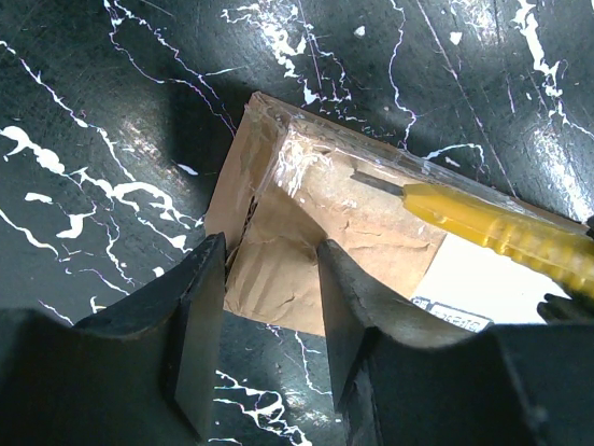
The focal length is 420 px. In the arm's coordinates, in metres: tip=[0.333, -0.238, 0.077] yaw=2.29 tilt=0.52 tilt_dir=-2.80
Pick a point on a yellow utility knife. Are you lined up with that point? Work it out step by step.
Yellow utility knife: pixel (566, 256)
Spot straight below the gripper: (274, 245)
Error right in the image ≈ 0.049 m
Error up in the image ≈ 0.029 m, after correcting for the viewing angle (in raw pixels, the point is below the landing spot)
Image right, in the arm's axes = (cos(yaw), sin(yaw)) = (cos(2.29), sin(2.29)) = (-0.659, 0.752)
Image up, in the arm's axes = (-sin(yaw), cos(yaw)) = (-0.752, -0.659)
Move = error right * image right + error up * image up = 0.049 * (-0.659, 0.752) + 0.029 * (-0.752, -0.659) = (-0.054, 0.018) m
New position = tip + move = (0.333, -0.238) + (-0.054, 0.018) = (0.279, -0.220) m
Length of the move = sqrt((-0.054)^2 + 0.018^2) = 0.057 m
Lined up (within 0.02 m)? 0.057 >= 0.02, so no
